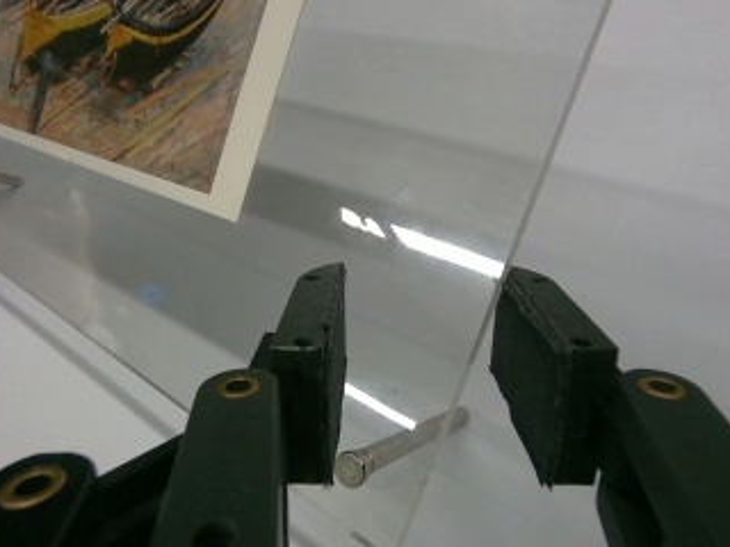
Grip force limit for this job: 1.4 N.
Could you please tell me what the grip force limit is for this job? The grip force limit for this job is 1.4 N.
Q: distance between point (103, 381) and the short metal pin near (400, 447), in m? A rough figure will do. 0.13 m
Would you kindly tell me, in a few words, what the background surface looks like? A plain, whitish surface
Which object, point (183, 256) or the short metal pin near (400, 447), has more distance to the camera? point (183, 256)
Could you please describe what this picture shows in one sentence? A black two-fingered gripper is open in front of a clear panel with a metal pin through it and a print of painted boats at the upper left.
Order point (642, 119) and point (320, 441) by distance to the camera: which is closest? point (320, 441)
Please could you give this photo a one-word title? Gripper
